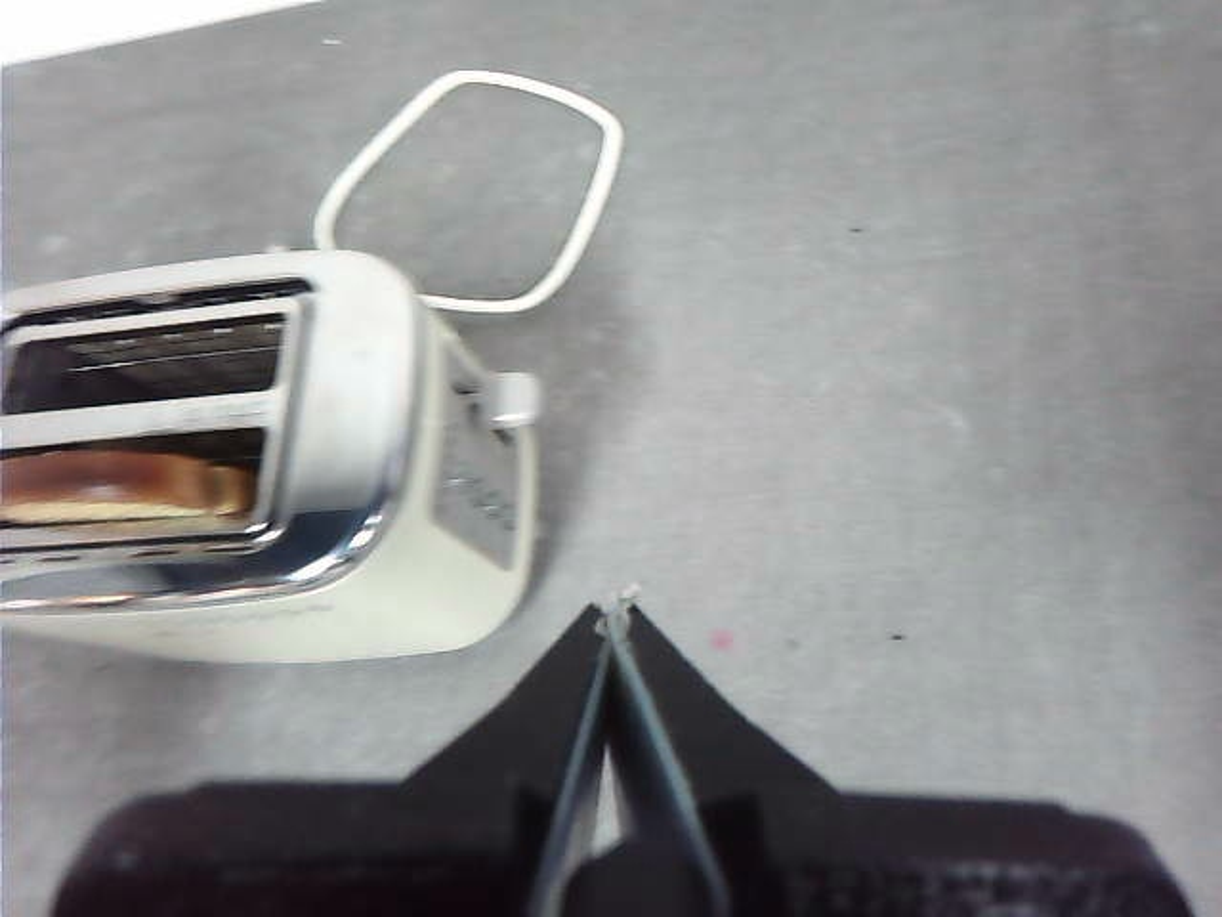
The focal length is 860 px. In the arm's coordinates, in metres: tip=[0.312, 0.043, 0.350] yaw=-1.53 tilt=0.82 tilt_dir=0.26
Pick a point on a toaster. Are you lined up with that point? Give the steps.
Toaster: at (264, 463)
Going straight down, the gripper lands at: (769, 775)
Gap right in the picture ≈ -0.180 m
Gap up in the picture ≈ 0.104 m
Picture right, in the arm's axes = (cos(yaw), sin(yaw)) = (cos(-1.53), sin(-1.53)) = (0.041, -0.999)
Picture up, in the arm's axes = (-sin(yaw), cos(yaw)) = (0.999, 0.041)
Move = gap right × picture right + gap up × picture up = -0.180 × (0.041, -0.999) + 0.104 × (0.999, 0.041) = (0.097, 0.184) m
Goal = tip + move = (0.312, 0.043) + (0.097, 0.184) = (0.409, 0.227) m
Length of the move = √(0.097² + 0.184²) = 0.208 m
Lined up (within 0.02 m)? 0.208 ≥ 0.02, so no
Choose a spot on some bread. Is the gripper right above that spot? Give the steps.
Bread: at (83, 486)
Going straight down, the gripper lands at: (769, 775)
Gap right in the picture ≈ -0.223 m
Gap up in the picture ≈ 0.083 m
Picture right, in the arm's axes = (cos(yaw), sin(yaw)) = (cos(-1.53), sin(-1.53)) = (0.041, -0.999)
Picture up, in the arm's axes = (-sin(yaw), cos(yaw)) = (0.999, 0.041)
Move = gap right × picture right + gap up × picture up = -0.223 × (0.041, -0.999) + 0.083 × (0.999, 0.041) = (0.074, 0.226) m
Goal = tip + move = (0.312, 0.043) + (0.074, 0.226) = (0.386, 0.269) m
Length of the move = √(0.074² + 0.226²) = 0.238 m
Lined up (within 0.02 m)? 0.238 ≥ 0.02, so no
